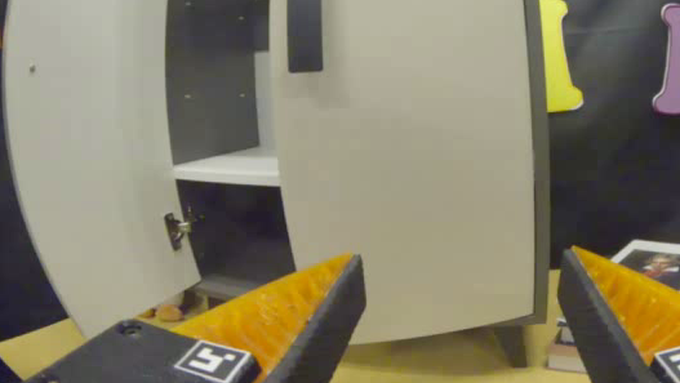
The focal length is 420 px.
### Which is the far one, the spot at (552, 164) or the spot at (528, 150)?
Comparing the spot at (552, 164) with the spot at (528, 150), the object at greater depth is the spot at (552, 164).

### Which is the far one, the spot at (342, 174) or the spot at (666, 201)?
Comparing the spot at (342, 174) with the spot at (666, 201), the object at greater depth is the spot at (666, 201).

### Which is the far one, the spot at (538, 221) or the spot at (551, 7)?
Comparing the spot at (538, 221) with the spot at (551, 7), the object at greater depth is the spot at (551, 7).

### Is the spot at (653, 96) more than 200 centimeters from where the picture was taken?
no

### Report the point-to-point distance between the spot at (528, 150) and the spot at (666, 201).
The real-world distance between the spot at (528, 150) and the spot at (666, 201) is approximately 68.8 centimeters.

